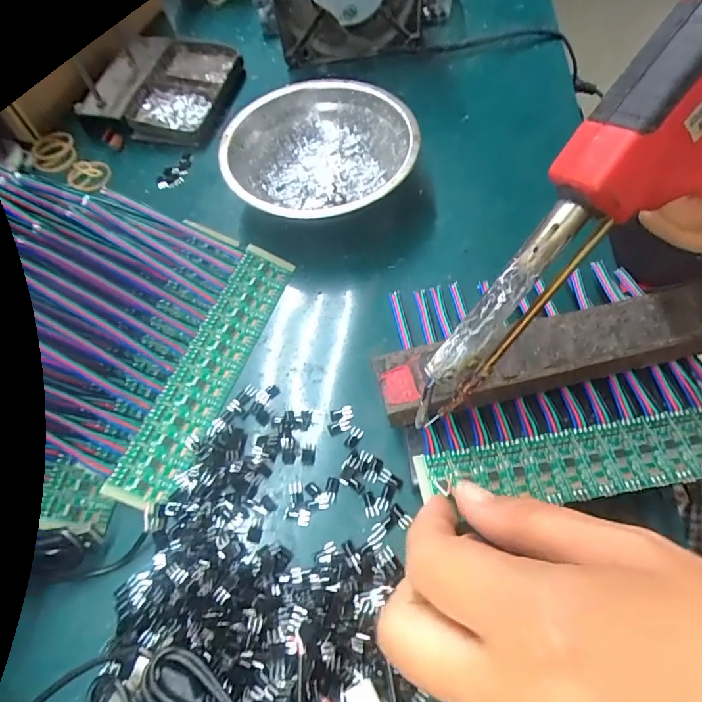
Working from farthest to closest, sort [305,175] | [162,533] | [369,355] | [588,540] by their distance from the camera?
[305,175], [369,355], [162,533], [588,540]

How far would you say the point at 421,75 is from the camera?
384 millimetres

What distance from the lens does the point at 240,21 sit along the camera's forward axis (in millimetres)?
430

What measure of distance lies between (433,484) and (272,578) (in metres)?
0.08

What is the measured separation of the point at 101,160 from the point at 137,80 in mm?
76

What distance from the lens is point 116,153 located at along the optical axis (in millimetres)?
357

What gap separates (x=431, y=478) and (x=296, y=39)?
1.231 ft

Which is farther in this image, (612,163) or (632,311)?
(632,311)

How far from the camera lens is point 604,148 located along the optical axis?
0.501 ft

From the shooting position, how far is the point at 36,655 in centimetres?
20.4

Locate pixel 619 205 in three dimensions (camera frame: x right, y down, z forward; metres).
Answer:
(0.092, -0.050, 0.158)

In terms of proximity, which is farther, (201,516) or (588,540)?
(201,516)

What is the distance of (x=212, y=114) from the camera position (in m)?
0.37

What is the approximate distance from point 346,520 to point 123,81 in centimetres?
39.1

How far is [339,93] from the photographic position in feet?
1.07

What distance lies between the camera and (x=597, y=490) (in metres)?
0.21

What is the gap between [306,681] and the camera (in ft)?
0.61

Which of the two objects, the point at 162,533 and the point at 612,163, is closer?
the point at 612,163

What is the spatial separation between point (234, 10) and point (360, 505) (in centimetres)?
47.2

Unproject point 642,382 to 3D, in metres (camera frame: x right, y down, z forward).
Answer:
(0.147, 0.016, 0.233)

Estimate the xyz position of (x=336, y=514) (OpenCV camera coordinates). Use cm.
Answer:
(-0.7, 8.0, 22.5)

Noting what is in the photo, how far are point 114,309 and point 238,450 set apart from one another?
101mm

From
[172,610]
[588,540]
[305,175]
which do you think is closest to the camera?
[588,540]
